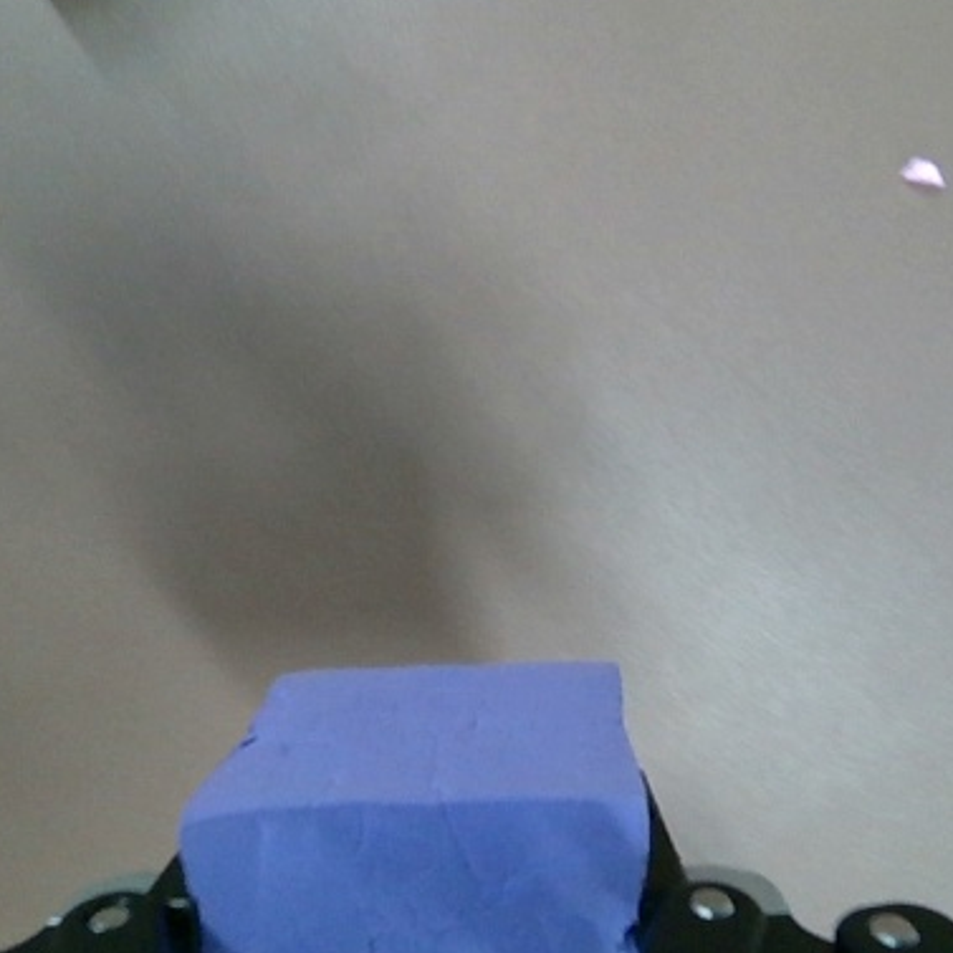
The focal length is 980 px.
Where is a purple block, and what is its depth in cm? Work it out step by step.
Pixel: (415, 853)
Endpoints: (183, 858), (645, 858)
Size in the image = 645 - 183 = 462 px
Physical size ≈ 6.3 cm
Distance from the camera = focal length · physical size / size in the image = 980 · 6.3 / 462 = 13.4 cm
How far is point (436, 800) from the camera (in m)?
0.132
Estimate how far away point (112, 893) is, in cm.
11.7
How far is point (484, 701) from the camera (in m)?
0.167
